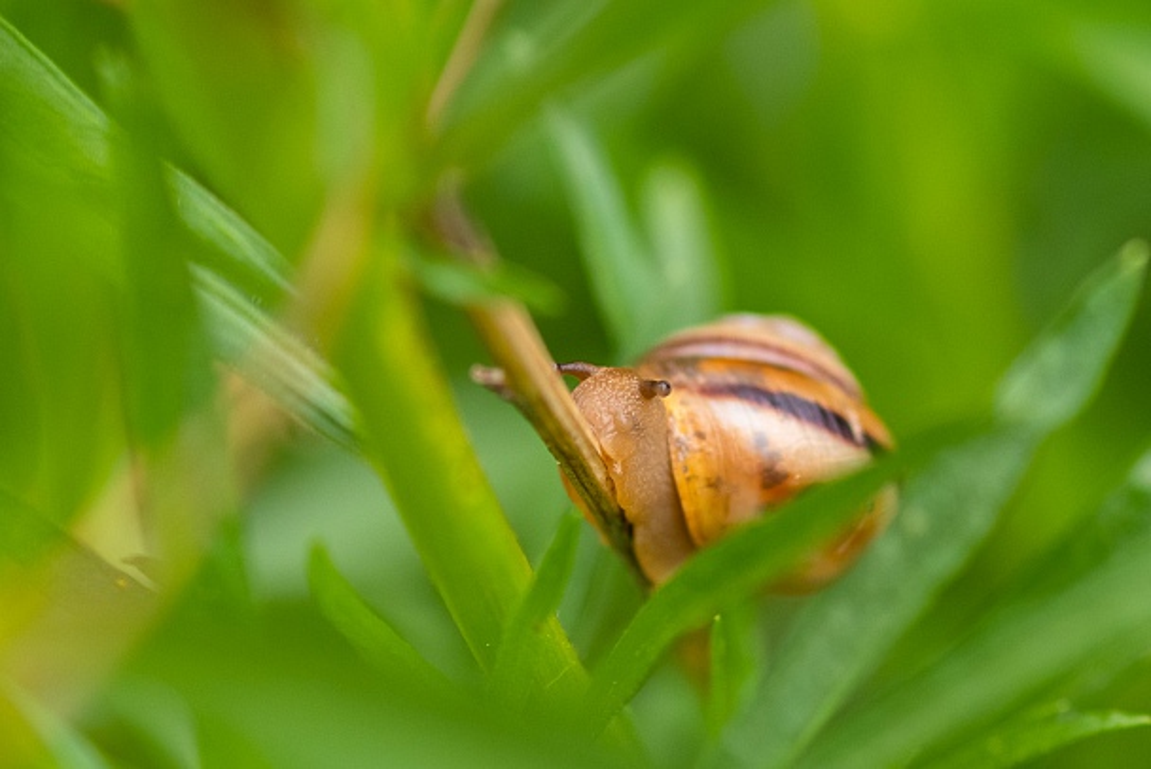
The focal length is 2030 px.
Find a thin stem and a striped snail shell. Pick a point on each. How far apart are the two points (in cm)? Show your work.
Thin stem: pixel (538, 383), depth ≈ 11.0 cm
Striped snail shell: pixel (731, 436), depth ≈ 13.6 cm
Gap across the image ≈ 1.3 cm
Depth gap = 13.6 − 11.0 = 2.6 cm
Distance = √(gap across the image² + depth gap²) = √(1.3² + 2.6²) = 2.9 cm
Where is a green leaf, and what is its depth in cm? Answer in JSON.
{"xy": [731, 578], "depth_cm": 10.9}
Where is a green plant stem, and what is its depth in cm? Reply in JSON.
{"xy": [436, 468], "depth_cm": 10.5}
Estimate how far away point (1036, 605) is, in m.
0.13
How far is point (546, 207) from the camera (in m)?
0.21
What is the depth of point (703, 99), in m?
0.22
